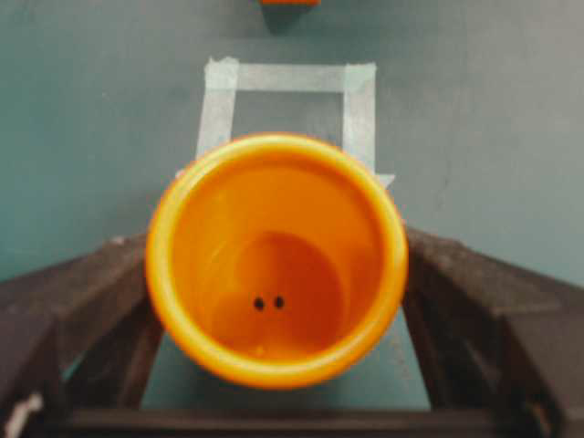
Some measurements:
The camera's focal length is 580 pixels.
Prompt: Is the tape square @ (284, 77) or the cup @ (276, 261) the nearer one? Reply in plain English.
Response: Of the tape square @ (284, 77) and the cup @ (276, 261), the camera is closer to the cup.

